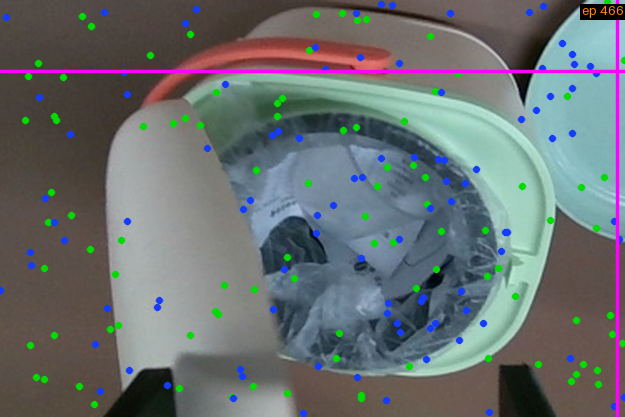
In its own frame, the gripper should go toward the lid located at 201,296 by 0.037 m left and 0.014 m up.
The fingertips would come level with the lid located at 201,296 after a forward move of 0.011 m.
